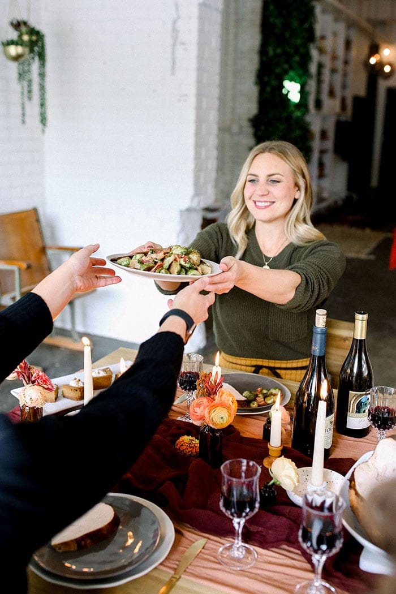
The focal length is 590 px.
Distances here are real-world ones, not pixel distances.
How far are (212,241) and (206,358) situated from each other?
5.82ft

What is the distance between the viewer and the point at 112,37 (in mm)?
3861

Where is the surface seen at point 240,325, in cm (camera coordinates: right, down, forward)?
(16, 11, 221)

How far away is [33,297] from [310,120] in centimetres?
774

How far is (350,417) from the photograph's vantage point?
1.50m

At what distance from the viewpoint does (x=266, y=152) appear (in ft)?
7.30

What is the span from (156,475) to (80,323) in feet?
10.9

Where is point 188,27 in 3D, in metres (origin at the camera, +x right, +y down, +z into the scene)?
(-0.06, -1.65, 3.62)

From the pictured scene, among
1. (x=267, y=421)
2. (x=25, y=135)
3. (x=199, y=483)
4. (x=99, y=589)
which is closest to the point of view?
(x=99, y=589)

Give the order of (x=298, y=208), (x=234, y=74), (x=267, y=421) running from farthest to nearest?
(x=234, y=74) → (x=298, y=208) → (x=267, y=421)

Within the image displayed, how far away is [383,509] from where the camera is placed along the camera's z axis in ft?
1.86

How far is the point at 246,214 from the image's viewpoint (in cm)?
235

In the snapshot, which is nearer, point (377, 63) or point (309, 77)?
point (309, 77)

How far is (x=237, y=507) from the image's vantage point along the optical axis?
1003mm

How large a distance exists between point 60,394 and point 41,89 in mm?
3118

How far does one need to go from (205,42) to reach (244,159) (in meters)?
2.34

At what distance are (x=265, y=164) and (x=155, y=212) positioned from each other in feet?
6.16

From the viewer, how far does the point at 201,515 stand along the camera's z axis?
3.73ft

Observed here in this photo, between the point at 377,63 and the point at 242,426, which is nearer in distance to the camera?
the point at 242,426

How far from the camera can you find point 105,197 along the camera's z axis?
4.16 m

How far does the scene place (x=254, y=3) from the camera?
568 centimetres

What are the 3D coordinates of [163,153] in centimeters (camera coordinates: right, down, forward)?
(-23, -94, 389)

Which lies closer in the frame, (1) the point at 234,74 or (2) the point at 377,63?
(1) the point at 234,74
